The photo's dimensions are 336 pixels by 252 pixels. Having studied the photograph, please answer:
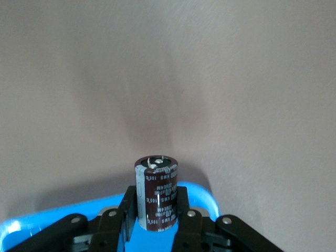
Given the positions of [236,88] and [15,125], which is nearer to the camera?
[236,88]

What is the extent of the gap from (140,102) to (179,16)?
97 mm

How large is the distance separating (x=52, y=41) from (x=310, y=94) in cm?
28.2

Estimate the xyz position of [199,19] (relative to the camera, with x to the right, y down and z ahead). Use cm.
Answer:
(3.0, -11.2, 20.7)

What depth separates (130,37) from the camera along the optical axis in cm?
21.6

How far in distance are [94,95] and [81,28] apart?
7.3cm

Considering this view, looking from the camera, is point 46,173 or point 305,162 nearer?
point 305,162

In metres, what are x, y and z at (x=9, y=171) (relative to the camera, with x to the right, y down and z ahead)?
(-0.200, 0.054, 0.252)

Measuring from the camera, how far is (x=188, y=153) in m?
0.226

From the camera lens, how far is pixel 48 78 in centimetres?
23.2

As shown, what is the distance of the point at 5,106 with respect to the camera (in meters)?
0.241

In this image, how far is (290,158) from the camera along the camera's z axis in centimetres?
21.6

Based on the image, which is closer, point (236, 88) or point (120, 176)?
point (236, 88)

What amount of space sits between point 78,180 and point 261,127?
0.219m

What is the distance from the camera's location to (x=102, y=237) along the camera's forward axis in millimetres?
90

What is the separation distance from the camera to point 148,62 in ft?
0.714

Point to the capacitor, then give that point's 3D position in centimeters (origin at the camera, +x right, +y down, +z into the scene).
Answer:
(156, 192), at (-0.9, 4.2, 13.4)

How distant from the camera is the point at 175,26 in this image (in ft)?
0.690
